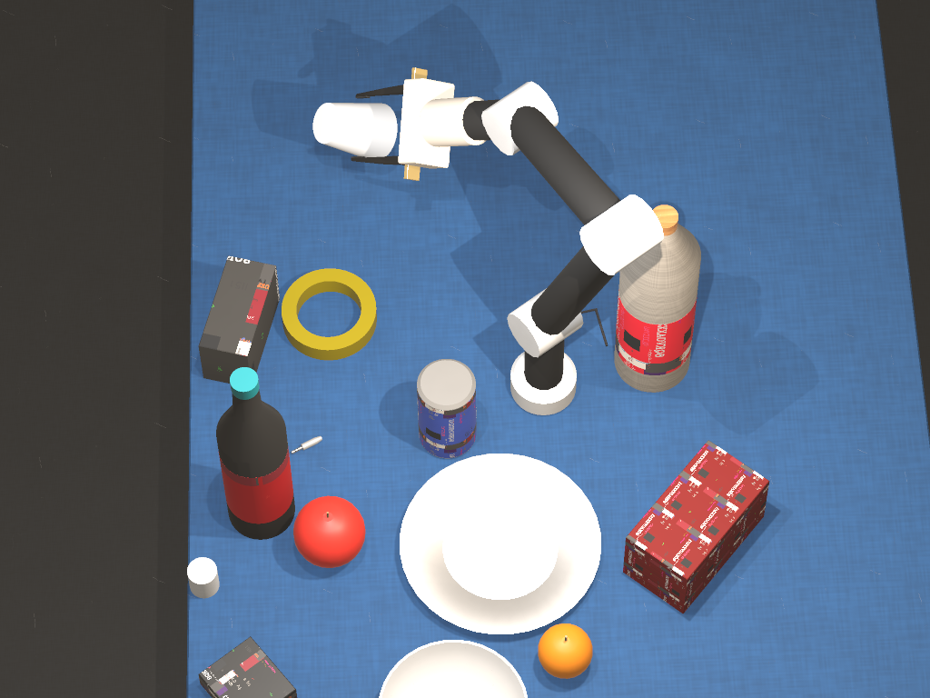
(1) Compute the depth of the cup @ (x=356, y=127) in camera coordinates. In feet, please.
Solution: 12.1
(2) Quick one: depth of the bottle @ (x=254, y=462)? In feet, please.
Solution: 11.3
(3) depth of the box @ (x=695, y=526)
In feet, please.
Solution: 11.5
